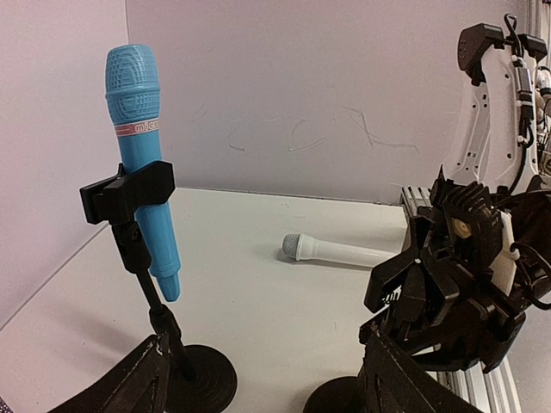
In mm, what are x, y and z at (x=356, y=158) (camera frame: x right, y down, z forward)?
(226, -108, 714)

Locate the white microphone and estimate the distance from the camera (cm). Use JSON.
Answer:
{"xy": [340, 251], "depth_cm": 50.2}

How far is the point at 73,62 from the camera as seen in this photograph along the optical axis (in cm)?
51.7

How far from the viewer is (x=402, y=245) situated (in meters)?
0.54

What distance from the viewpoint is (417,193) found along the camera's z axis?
27.75 inches

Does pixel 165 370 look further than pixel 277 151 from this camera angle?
No

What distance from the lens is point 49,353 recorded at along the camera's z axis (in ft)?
1.08

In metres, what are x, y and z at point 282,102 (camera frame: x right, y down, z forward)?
(0.038, -0.242, 0.691)

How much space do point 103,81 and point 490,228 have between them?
31.63 inches

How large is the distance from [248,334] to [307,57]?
1.936 feet

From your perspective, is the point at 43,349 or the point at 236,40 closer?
the point at 43,349

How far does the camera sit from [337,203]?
0.71 metres

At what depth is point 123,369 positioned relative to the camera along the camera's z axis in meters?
0.07

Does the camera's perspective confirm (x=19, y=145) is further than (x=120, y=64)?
Yes

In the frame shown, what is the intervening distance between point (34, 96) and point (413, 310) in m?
0.68

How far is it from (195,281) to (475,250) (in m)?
0.44

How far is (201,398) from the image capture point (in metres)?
0.29

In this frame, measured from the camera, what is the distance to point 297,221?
2.118 ft
